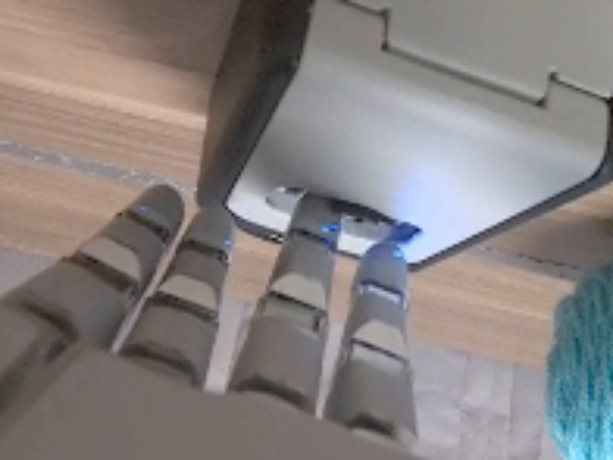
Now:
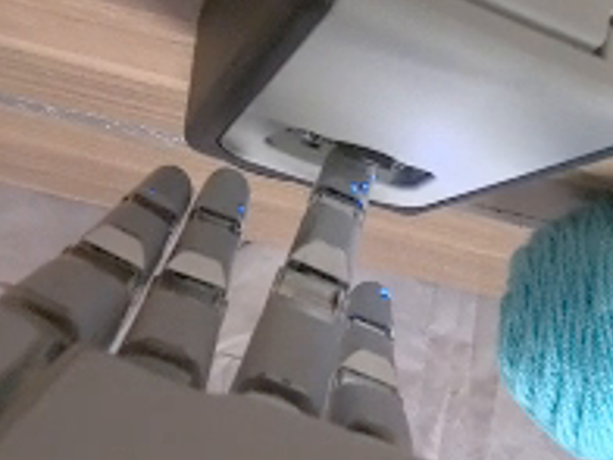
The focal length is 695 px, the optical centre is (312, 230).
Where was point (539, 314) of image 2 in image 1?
[593, 372]
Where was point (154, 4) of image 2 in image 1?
[169, 33]
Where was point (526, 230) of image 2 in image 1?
[570, 282]
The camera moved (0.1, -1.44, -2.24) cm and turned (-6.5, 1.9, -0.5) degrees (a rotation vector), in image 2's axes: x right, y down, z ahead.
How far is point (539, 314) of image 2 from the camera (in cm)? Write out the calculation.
In image 1: (593, 372)
Lens distortion: small, but non-square pixels can throw off triangulation
Estimated depth: about 29.0 cm
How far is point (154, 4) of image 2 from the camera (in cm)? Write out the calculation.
In image 1: (169, 33)
Lens distortion: small, but non-square pixels can throw off triangulation
Estimated depth: about 22.3 cm
